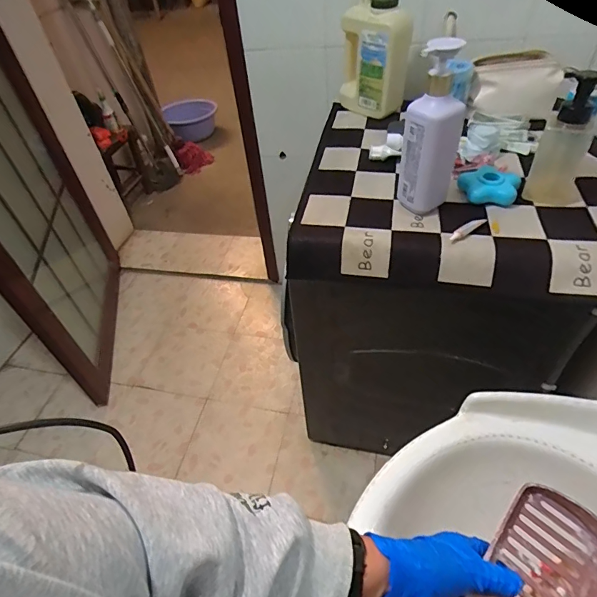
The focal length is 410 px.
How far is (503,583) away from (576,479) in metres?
0.20

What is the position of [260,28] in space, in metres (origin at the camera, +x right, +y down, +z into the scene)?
(-0.097, -0.681, 1.005)

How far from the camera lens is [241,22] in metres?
1.02

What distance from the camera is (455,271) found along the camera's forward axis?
66.3cm

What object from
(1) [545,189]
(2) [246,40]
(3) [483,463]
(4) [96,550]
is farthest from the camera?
(2) [246,40]

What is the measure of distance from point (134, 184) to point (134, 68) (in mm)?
587

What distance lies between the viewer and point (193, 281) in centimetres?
179.6

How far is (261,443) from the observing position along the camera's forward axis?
1.32 m

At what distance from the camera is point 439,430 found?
21.61 inches

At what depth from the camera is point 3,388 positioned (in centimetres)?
151.8

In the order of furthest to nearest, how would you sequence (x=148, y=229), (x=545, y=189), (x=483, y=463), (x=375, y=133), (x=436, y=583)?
1. (x=148, y=229)
2. (x=375, y=133)
3. (x=545, y=189)
4. (x=483, y=463)
5. (x=436, y=583)

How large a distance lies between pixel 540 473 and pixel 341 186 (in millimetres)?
573

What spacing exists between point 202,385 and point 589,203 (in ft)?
4.03

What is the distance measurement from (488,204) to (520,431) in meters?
0.39

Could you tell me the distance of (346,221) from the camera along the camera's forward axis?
722 mm

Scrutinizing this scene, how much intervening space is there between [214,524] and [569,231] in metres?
0.68

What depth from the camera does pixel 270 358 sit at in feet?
5.00

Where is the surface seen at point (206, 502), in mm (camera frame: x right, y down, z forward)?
(-70, 154, 308)

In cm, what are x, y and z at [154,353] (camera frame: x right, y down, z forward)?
(-55.4, 21.2, 154.5)

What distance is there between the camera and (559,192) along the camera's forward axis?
2.302 ft

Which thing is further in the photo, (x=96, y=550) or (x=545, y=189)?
(x=545, y=189)

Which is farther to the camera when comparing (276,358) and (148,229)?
(148,229)

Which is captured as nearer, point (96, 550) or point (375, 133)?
point (96, 550)
